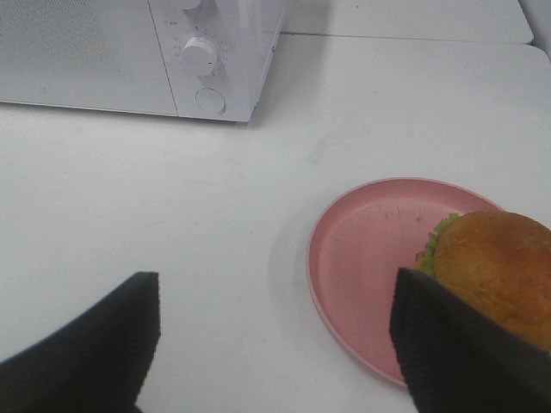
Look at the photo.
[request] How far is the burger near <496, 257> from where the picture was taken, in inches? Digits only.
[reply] 11.6
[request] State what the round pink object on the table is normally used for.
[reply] Serving or holding food
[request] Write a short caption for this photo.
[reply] Toy-like burger on a pink plate
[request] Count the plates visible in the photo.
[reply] There is one plate.
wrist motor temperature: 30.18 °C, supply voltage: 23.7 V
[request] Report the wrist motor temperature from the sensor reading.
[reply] 30.18 °C
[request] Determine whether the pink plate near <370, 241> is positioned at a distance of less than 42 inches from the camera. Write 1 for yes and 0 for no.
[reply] 1
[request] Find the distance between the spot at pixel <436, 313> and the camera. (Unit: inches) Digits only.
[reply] 3.7
